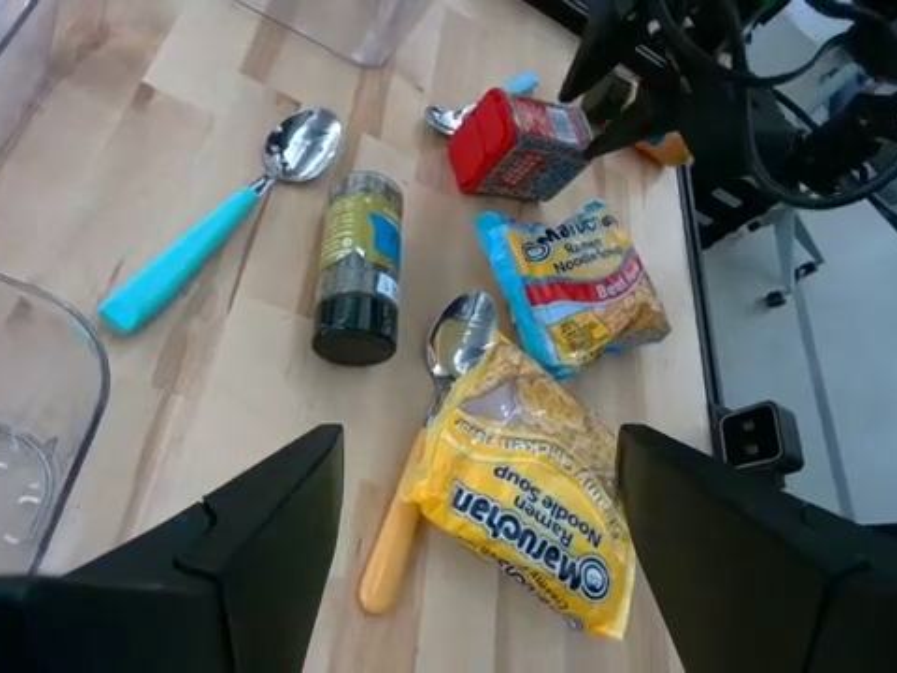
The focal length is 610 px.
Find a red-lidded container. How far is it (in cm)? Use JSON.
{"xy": [524, 137], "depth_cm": 39.6}
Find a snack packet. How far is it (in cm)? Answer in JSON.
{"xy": [511, 477], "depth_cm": 31.4}
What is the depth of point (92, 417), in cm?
24.0
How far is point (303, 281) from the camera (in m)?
0.343
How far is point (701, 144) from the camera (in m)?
0.315
